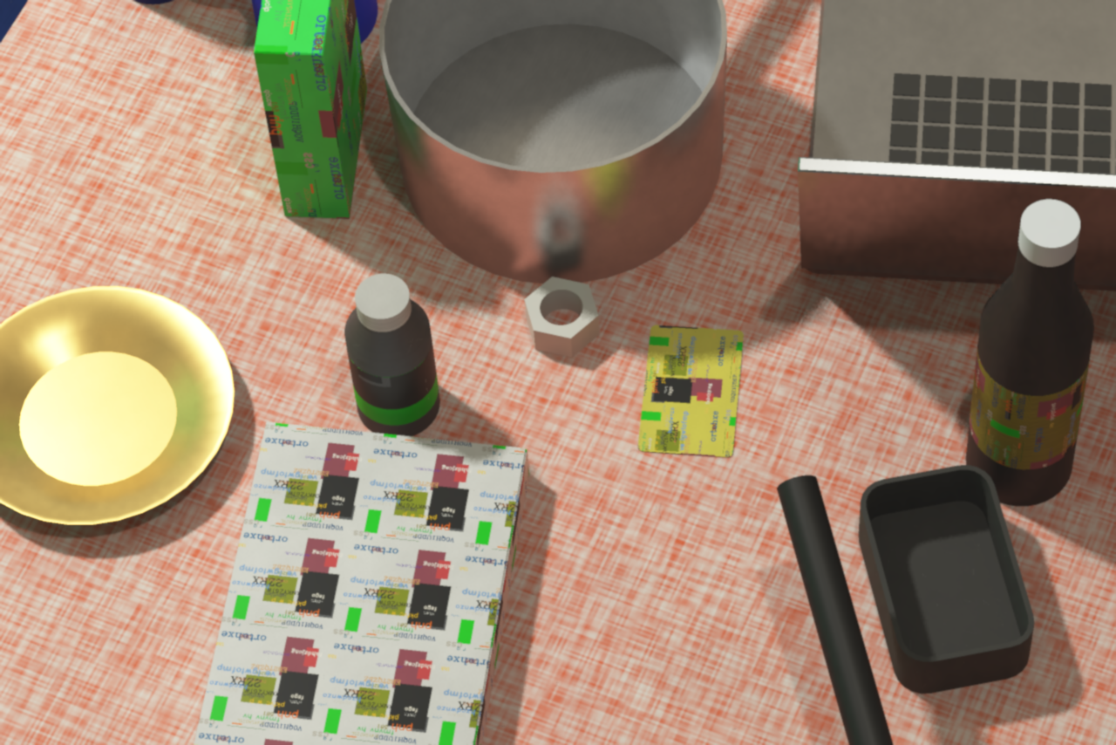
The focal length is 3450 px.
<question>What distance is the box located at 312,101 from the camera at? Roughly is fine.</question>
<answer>about 6 ft</answer>
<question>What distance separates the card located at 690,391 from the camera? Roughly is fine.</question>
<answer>about 6 ft</answer>
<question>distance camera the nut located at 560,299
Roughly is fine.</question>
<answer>about 7 ft</answer>
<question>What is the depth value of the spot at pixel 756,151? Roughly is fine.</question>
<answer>about 7 ft</answer>
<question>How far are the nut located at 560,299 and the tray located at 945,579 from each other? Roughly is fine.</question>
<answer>about 1 ft</answer>
